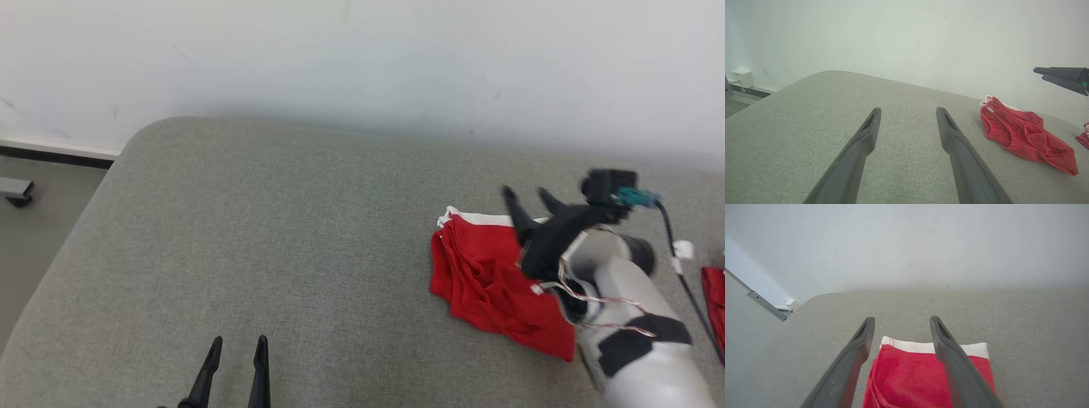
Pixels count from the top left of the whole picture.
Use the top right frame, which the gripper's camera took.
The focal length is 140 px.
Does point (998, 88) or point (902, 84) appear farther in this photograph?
point (998, 88)

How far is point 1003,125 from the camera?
0.909 feet

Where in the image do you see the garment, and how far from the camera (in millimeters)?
[1023, 133], 254 millimeters

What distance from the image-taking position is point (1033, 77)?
2.074 feet

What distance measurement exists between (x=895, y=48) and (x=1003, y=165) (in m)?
0.57

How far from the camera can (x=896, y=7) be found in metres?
0.55

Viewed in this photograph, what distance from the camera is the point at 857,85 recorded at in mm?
406

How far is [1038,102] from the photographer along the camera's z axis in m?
0.69

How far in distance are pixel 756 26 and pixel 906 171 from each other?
955 millimetres

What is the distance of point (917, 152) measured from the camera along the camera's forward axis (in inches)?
9.34

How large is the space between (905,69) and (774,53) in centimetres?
66.9

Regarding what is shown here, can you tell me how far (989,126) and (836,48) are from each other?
690 millimetres

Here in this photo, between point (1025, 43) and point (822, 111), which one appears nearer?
point (822, 111)

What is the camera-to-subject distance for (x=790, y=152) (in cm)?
20.1

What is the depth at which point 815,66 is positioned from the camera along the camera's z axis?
68.5 cm

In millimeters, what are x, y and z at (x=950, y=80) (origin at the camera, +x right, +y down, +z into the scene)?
(211, -133, 671)

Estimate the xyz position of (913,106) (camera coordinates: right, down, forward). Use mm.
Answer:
(17, -1, 348)

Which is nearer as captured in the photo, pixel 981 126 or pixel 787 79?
pixel 981 126
